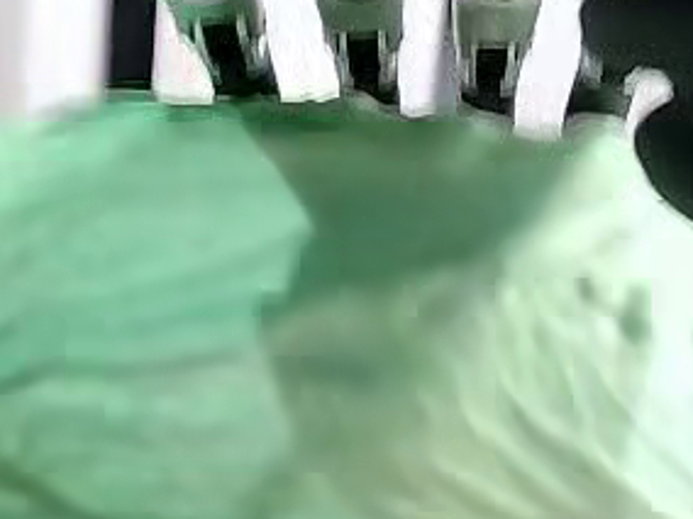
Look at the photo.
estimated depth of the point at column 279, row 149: 15.0 centimeters
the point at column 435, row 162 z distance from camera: 14.7 centimeters
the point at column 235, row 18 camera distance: 14.4 centimeters
